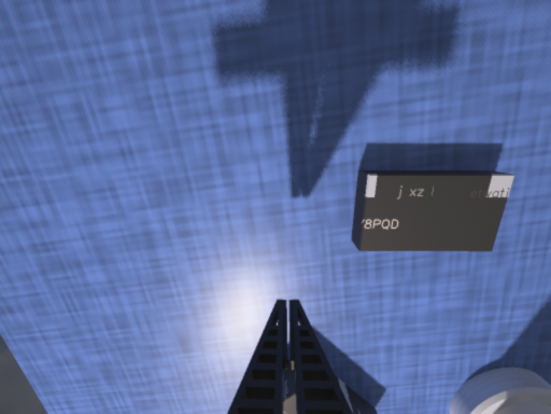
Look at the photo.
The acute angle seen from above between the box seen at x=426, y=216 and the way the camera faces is 88 deg.
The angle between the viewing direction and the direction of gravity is 17 deg.
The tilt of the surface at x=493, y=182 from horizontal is 0 deg.
